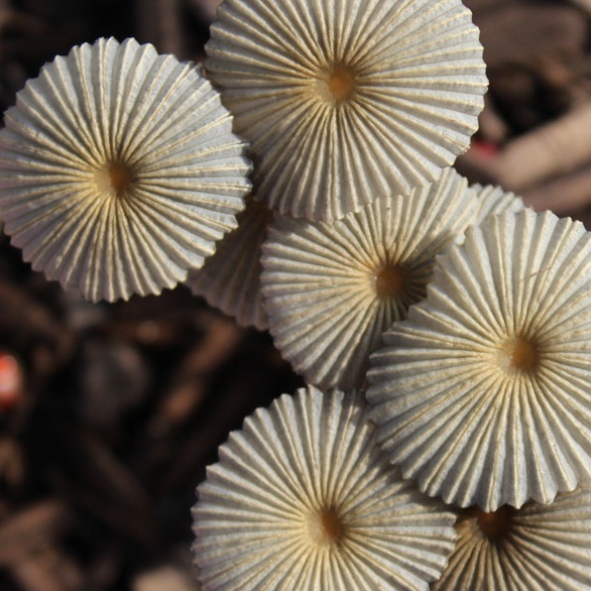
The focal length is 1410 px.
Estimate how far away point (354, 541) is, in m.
0.088
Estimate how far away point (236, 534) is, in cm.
8.8
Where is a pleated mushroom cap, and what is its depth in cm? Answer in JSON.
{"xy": [512, 367], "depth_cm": 8.7}
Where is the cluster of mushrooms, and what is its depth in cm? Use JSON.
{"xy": [356, 308], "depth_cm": 9.0}
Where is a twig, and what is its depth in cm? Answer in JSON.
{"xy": [570, 138], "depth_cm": 13.8}
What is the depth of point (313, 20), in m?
0.086
